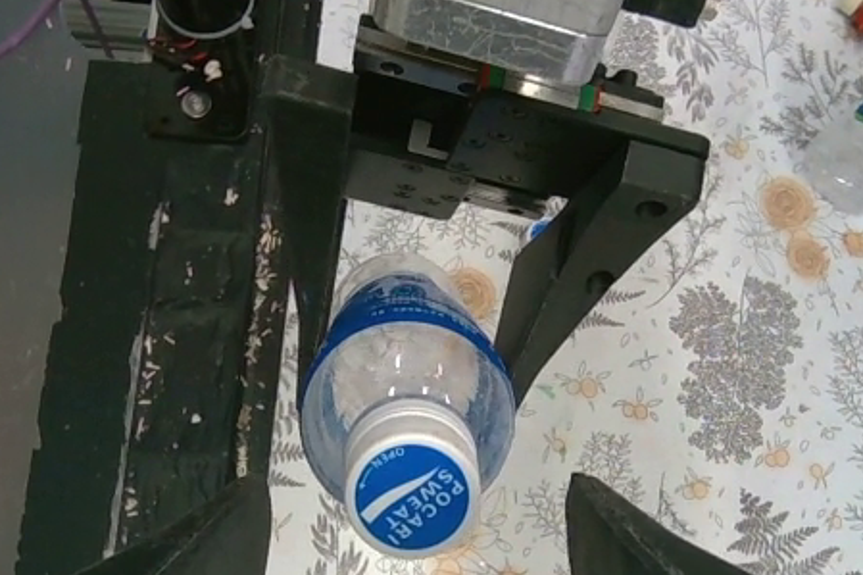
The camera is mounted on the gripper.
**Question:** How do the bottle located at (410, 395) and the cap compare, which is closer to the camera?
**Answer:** The cap.

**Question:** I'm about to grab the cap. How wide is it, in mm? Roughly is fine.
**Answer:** 29 mm.

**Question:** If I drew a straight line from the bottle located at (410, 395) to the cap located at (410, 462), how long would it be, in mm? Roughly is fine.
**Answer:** 28 mm.

